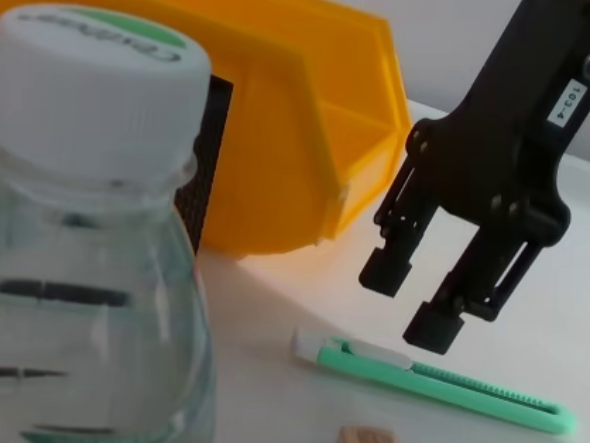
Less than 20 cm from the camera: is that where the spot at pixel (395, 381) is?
no
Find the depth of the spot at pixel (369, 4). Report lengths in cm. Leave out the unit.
83.4
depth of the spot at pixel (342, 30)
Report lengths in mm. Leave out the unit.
508
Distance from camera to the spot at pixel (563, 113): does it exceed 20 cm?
yes
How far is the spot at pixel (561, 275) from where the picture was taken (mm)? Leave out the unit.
536
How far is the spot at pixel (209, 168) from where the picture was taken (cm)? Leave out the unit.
36.7
